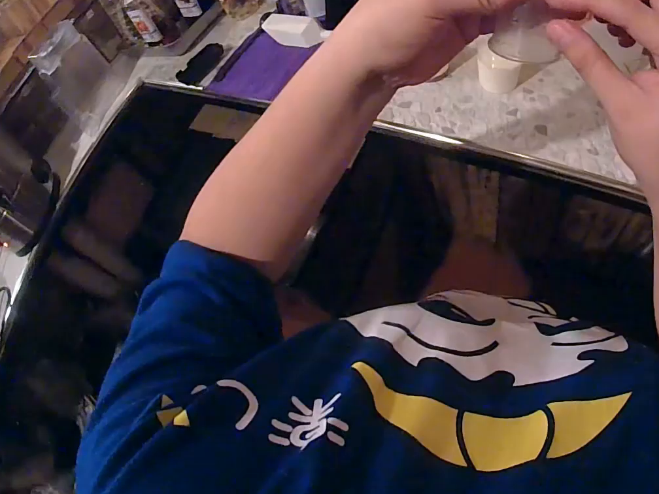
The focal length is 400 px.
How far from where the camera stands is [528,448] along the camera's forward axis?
174 millimetres

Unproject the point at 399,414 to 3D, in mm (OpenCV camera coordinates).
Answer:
(33, 89, 196)

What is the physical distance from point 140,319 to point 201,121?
0.917 metres

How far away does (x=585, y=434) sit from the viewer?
0.173 meters

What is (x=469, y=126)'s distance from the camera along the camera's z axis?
20.17 inches

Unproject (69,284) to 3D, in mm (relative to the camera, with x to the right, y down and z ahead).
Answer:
(-793, 127, 1024)

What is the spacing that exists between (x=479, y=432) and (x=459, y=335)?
72 mm

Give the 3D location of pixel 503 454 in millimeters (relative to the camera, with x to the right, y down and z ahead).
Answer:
(83, 111, 175)

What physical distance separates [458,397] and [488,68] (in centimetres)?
47.3

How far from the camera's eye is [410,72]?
8.26 inches

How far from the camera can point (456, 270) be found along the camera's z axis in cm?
166.1

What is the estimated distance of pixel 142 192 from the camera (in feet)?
3.467

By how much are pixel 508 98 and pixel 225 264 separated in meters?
0.456

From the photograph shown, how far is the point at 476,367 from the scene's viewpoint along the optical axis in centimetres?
23.2

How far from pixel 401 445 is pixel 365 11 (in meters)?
0.221

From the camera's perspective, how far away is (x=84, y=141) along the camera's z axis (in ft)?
2.529

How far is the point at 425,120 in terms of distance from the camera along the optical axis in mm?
536
